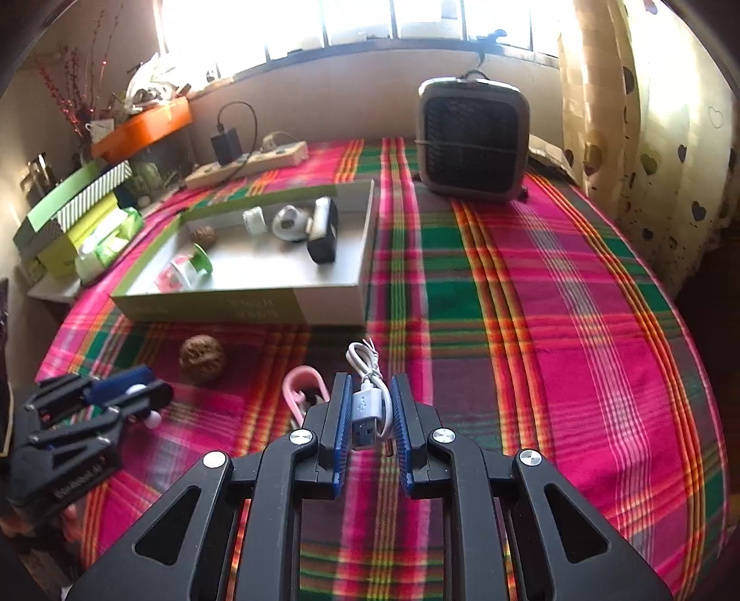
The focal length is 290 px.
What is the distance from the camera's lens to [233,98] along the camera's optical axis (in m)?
0.469

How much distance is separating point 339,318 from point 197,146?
0.706 metres

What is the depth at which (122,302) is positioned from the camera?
188mm

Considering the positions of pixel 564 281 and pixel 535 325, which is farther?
pixel 564 281

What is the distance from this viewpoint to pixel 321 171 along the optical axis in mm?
390

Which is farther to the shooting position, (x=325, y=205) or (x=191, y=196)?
(x=191, y=196)

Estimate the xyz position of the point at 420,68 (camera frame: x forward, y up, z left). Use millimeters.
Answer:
(396, 467, -101)

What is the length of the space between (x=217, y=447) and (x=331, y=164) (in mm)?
416

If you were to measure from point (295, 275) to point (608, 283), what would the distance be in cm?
26.9

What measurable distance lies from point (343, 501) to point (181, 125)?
752 millimetres

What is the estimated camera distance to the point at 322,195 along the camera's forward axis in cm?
26.3

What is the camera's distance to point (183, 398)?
155mm

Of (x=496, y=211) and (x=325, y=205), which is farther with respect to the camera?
(x=496, y=211)

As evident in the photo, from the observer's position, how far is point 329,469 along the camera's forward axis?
7.1 cm

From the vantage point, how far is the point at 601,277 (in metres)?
0.186

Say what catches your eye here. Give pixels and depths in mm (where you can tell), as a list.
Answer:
- curtain (648, 116)
- coiled white USB cable (366, 402)
- grey fan heater (472, 139): 227 mm

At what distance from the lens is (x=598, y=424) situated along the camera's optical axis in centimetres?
11.3

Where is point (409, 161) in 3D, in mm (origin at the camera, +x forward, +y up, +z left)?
(387, 226, -63)
